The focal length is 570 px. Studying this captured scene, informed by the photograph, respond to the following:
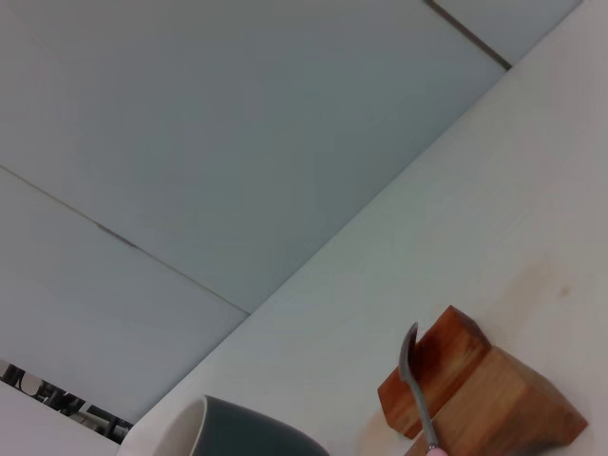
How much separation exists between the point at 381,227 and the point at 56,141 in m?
0.328

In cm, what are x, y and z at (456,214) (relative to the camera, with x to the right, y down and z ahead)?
(9.4, -1.0, 37.3)

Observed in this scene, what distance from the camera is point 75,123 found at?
54.4 centimetres

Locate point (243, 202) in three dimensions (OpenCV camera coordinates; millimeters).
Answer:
(-66, -26, 571)

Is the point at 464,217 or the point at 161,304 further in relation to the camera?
the point at 161,304

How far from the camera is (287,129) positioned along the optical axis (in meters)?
0.508

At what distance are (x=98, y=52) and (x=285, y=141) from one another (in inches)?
6.84

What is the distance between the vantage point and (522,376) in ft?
0.644

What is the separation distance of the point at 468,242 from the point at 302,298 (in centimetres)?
24.1

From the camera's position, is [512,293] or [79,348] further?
[79,348]

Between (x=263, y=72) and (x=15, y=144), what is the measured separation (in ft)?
0.905

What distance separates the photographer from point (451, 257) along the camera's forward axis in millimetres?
344

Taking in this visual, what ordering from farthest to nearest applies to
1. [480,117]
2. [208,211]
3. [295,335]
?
1. [208,211]
2. [295,335]
3. [480,117]

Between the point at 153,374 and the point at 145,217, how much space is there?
0.304 metres

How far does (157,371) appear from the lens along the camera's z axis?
808 mm

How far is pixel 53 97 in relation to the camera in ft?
1.738

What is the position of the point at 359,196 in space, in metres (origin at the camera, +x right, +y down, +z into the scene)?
(0.046, -0.031, 0.541)

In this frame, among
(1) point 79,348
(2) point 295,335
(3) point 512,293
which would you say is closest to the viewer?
(3) point 512,293

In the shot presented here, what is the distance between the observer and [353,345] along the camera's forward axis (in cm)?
38.9

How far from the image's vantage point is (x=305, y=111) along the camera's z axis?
49.5cm

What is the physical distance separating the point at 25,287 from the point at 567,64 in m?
0.661

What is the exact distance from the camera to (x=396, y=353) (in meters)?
0.333

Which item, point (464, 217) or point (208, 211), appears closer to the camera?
point (464, 217)
